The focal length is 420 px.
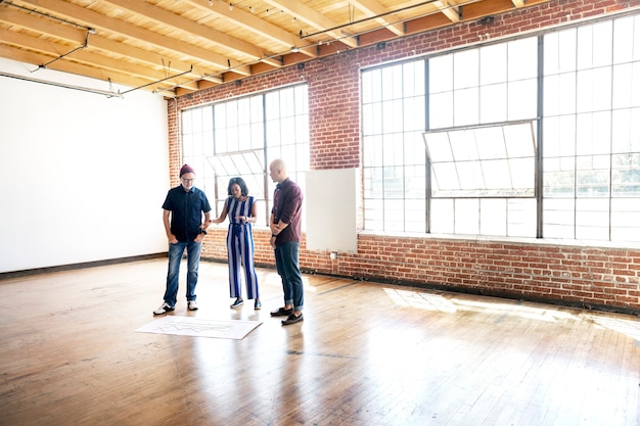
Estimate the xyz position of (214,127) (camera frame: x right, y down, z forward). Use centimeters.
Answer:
(-228, -185, 909)

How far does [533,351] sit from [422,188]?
10.1ft

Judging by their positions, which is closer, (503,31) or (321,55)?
(503,31)

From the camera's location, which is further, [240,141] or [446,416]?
[240,141]

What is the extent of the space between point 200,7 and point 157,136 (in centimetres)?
516

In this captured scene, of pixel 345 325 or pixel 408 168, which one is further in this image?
pixel 408 168

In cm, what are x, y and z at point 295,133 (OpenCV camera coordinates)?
(-44, -145, 767)

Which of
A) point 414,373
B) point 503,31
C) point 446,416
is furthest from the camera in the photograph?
point 503,31

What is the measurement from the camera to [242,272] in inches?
219

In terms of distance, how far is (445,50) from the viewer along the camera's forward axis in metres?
5.85

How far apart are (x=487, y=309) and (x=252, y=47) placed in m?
5.28

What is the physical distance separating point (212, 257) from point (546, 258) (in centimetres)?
638

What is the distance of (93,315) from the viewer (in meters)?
4.94

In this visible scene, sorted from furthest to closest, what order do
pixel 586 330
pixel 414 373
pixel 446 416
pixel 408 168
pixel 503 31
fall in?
pixel 408 168, pixel 503 31, pixel 586 330, pixel 414 373, pixel 446 416

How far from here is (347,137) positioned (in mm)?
6742

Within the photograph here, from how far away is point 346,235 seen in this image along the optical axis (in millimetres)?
6680

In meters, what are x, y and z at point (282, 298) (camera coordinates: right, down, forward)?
(-0.49, 1.12, 5.53)

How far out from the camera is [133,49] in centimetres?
705

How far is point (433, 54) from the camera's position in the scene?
5.97 m

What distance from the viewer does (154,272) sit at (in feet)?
25.4

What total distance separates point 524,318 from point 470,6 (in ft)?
12.7

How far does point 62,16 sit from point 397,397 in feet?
20.2

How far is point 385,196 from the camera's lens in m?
6.57
